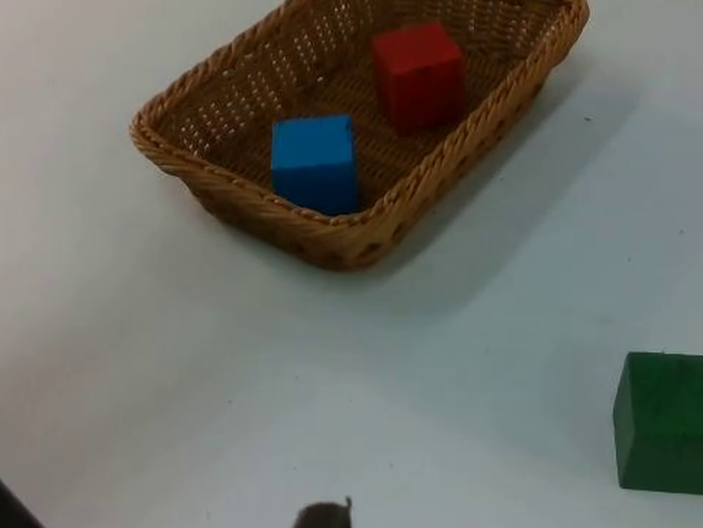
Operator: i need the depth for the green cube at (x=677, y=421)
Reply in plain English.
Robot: The green cube at (x=677, y=421) is at a depth of 39.3 cm.
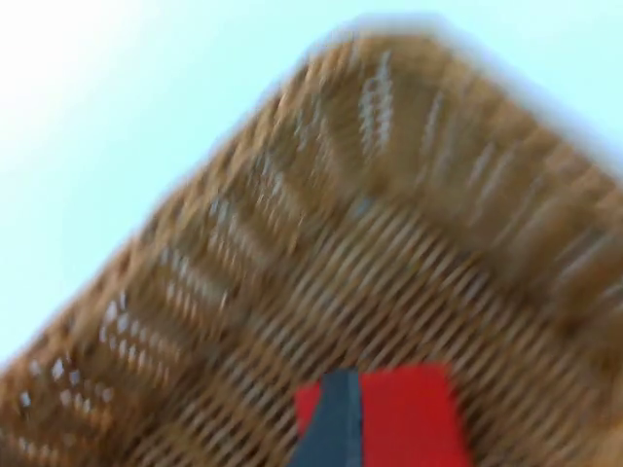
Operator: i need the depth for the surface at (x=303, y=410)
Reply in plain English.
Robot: The surface at (x=303, y=410) is at a depth of 19.0 cm.
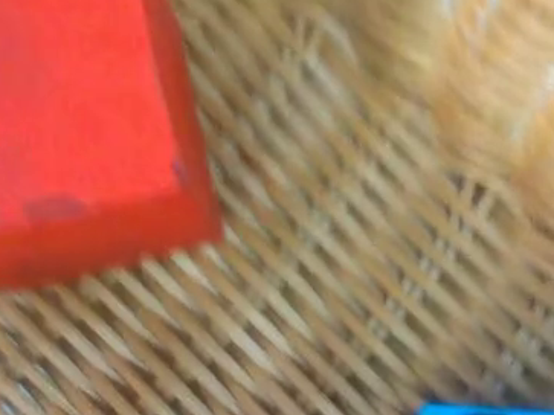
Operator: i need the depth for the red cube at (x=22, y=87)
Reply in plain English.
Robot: The red cube at (x=22, y=87) is at a depth of 15.0 cm.
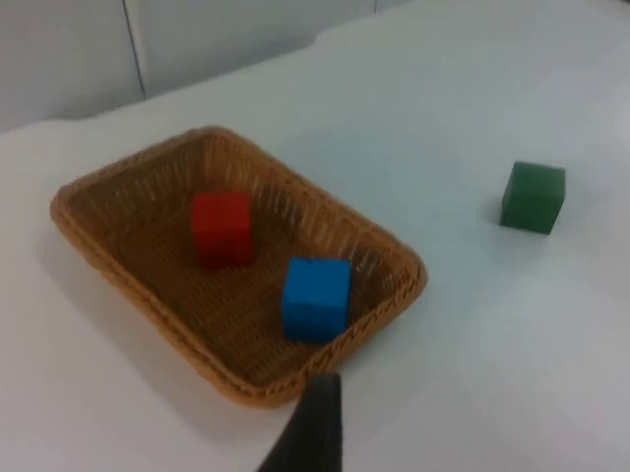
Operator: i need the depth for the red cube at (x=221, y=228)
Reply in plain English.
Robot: The red cube at (x=221, y=228) is at a depth of 50.7 cm.
